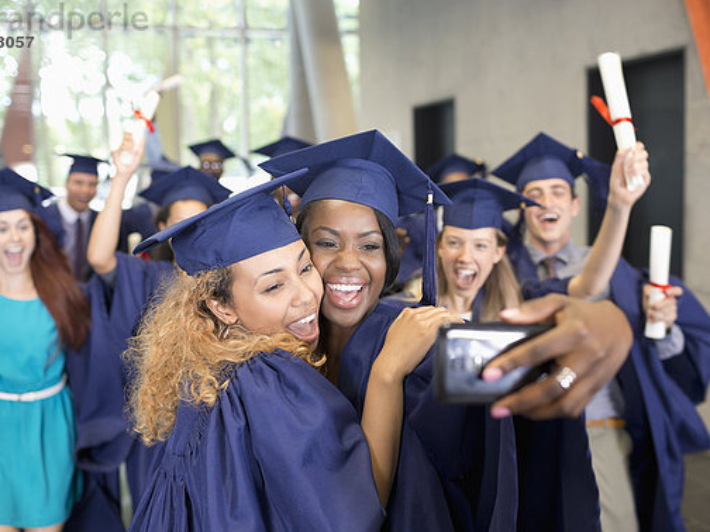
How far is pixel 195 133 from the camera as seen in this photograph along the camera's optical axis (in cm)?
1403

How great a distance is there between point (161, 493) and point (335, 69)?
12.0m

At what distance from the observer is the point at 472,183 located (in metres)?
2.81

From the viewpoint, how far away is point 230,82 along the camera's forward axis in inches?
555

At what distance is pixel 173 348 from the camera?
155 centimetres

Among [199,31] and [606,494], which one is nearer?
[606,494]

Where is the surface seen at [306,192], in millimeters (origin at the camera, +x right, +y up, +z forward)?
(-128, 195, 1818)

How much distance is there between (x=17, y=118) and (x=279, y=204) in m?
13.1

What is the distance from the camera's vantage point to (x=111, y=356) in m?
3.33

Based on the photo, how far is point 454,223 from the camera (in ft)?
9.57

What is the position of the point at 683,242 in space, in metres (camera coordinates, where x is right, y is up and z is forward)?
(2.25, 0.16, 4.69)

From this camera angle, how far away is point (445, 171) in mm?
5346

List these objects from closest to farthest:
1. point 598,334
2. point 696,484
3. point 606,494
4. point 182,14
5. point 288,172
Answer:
point 598,334 < point 288,172 < point 606,494 < point 696,484 < point 182,14

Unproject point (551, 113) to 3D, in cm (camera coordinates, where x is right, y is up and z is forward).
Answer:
(172, 134, 601)

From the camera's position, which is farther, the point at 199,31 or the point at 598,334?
the point at 199,31

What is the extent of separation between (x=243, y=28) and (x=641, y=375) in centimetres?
1295

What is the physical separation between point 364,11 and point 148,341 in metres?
9.54

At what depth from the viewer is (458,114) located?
7.64 m

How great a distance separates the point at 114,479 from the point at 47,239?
1258 millimetres

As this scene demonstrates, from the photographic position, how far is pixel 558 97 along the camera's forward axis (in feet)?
19.4

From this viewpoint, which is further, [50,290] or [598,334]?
[50,290]

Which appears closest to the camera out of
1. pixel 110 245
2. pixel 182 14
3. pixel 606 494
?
pixel 606 494

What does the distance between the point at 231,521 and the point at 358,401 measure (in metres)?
0.37
